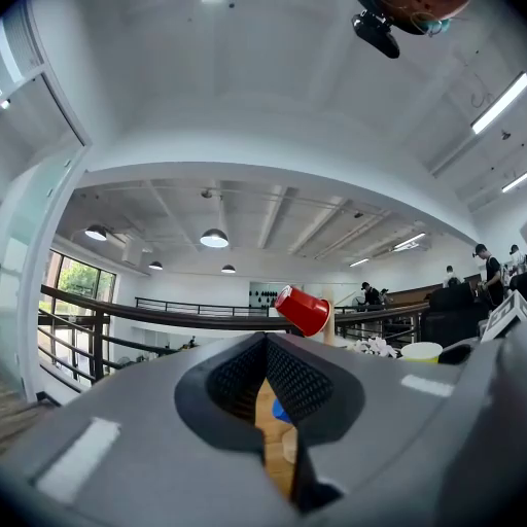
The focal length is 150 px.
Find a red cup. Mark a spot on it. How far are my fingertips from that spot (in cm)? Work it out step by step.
Where the fingertips would meet: pixel (273, 330), depth ≈ 11.0 cm
Red cup: pixel (303, 309), depth ≈ 24.0 cm
Ahead = object depth - fingertip depth = 24.0 - 11.0 = 13.0 cm
Right of the fingertips ≈ 5.7 cm
Down from the fingertips ≈ 2.8 cm
Total distance = sqrt(ahead^2 + right^2 + down^2) = sqrt(13.0^2 + 5.7^2 + 2.8^2) = 14.5 cm
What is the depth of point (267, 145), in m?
1.261
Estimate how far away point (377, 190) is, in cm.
131.9
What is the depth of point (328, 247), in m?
5.888
